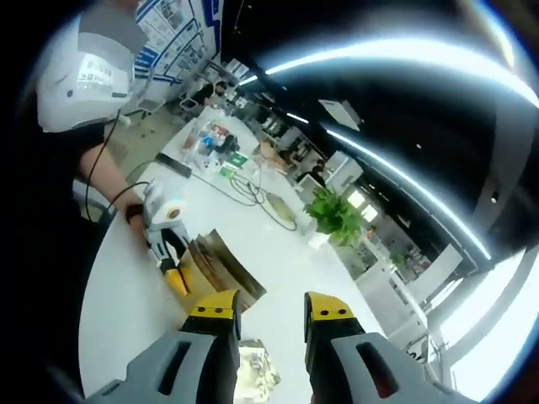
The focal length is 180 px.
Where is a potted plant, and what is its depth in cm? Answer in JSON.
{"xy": [338, 218], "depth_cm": 84.0}
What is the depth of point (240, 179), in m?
0.99
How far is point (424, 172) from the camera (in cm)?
278.6
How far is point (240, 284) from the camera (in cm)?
21.6
